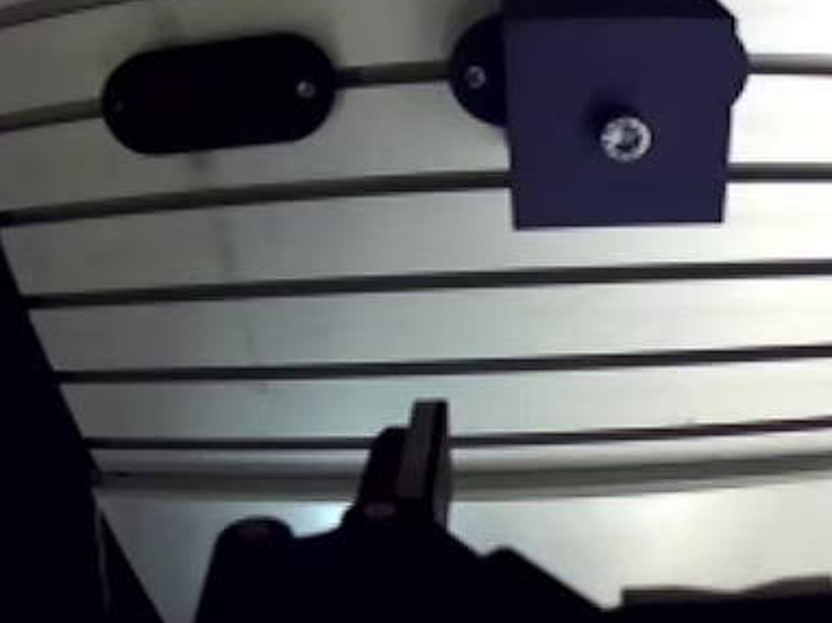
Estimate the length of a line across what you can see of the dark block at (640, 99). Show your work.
True size ~ 7.7 cm
Opposite edges: (504, 104), (739, 96)
Apparent size = sqrt((739 - 504)**2 + (104 - 96)**2) = 235 px
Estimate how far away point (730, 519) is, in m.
0.462
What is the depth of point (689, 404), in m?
0.424
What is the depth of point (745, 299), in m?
0.387
